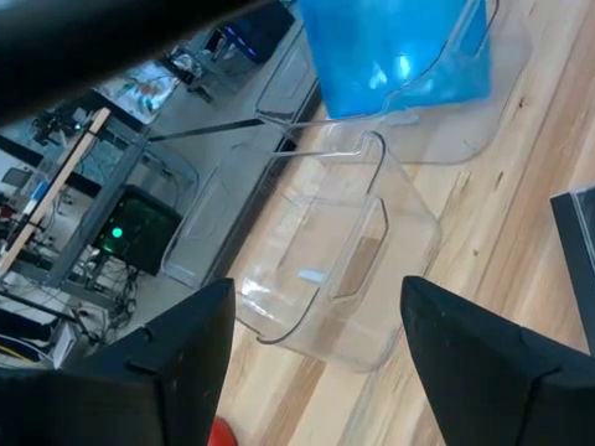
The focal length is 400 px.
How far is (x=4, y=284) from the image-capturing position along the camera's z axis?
9.130ft

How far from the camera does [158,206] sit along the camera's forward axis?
282.2 centimetres

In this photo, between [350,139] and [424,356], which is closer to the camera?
[424,356]

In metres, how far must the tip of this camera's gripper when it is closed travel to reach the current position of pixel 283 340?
0.162

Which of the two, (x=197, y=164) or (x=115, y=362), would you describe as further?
(x=197, y=164)

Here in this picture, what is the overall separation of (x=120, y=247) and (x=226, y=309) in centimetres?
290.2

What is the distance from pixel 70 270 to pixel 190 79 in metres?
1.952

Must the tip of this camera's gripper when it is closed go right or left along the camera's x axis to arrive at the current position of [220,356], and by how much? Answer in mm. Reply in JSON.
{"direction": "left", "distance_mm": 24}

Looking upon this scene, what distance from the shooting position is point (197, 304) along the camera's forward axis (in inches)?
3.38

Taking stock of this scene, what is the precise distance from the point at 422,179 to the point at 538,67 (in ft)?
0.465

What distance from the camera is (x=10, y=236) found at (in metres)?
2.455

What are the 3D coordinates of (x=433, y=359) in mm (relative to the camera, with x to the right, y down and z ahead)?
(30, 30, 88)

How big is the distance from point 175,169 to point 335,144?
292.8cm

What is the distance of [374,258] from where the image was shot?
0.308 metres

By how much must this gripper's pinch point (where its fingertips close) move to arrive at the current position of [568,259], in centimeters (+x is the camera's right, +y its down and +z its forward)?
(16.7, 0.3, 15.1)

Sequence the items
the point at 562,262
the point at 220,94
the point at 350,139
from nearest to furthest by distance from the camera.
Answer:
the point at 562,262
the point at 350,139
the point at 220,94

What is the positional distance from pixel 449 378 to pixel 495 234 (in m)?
0.263

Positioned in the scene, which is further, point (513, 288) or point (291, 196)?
point (291, 196)

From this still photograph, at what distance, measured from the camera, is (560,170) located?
0.306 meters

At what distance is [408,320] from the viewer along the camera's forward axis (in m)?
0.100

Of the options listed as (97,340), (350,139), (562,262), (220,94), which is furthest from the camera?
(220,94)

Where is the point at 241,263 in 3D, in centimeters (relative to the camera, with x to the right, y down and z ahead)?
(-7.7, 5.4, 54.0)

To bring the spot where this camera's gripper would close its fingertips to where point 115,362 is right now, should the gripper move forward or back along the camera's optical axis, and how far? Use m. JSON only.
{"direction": "back", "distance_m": 0.049}

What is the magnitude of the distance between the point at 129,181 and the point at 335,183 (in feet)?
9.156

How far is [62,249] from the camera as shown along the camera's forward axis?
8.843 ft

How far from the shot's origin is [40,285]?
2.889 meters

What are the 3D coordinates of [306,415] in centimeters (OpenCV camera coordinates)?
(0.8, 16.6, 34.3)
